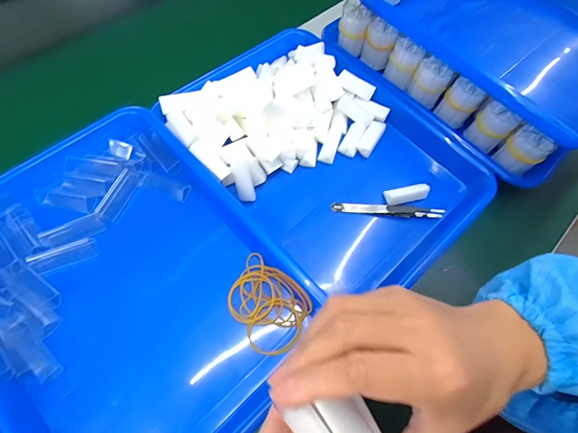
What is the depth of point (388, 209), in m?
0.350
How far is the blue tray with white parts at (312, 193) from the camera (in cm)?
37.3
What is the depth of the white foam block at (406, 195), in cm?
35.9
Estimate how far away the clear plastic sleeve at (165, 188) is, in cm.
35.1
